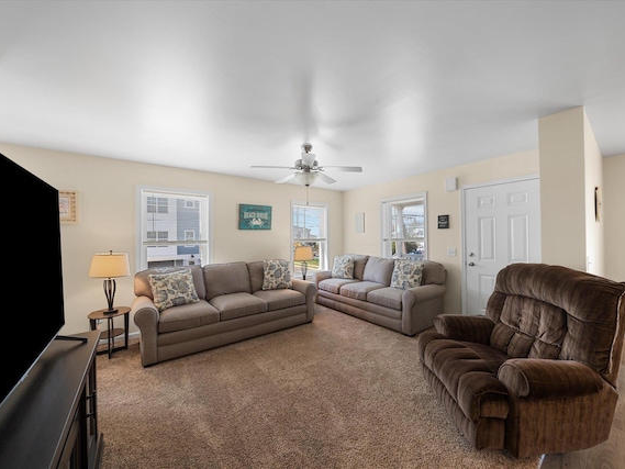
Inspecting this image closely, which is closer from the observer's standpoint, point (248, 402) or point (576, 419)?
point (576, 419)

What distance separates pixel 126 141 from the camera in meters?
3.06

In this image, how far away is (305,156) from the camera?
3021 mm

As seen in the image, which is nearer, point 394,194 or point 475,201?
point 475,201

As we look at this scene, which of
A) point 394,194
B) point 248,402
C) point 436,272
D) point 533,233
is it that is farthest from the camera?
point 394,194

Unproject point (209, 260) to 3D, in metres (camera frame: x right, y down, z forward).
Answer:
(-1.64, 0.42, 4.45)

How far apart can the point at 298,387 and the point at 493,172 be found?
3.68 metres

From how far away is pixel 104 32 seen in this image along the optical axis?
1.46m

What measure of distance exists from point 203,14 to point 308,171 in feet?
6.19

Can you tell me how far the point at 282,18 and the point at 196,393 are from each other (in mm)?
2758

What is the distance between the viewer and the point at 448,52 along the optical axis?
1545mm

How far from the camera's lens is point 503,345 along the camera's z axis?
2.13m

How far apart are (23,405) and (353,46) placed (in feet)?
7.25

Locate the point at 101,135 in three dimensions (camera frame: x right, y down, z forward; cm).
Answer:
(-215, -101, 289)

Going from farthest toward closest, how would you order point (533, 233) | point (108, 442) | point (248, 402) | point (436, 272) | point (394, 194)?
point (394, 194) → point (436, 272) → point (533, 233) → point (248, 402) → point (108, 442)

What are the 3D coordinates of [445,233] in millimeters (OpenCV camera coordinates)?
(2149, -18, 4284)

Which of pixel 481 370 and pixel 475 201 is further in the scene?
pixel 475 201

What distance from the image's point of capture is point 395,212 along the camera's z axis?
5.20m

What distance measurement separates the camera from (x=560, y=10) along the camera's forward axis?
1.25 m

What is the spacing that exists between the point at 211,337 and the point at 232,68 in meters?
2.79

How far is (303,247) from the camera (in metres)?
5.19

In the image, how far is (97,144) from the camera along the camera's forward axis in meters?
3.14

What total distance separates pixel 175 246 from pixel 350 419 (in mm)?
3431
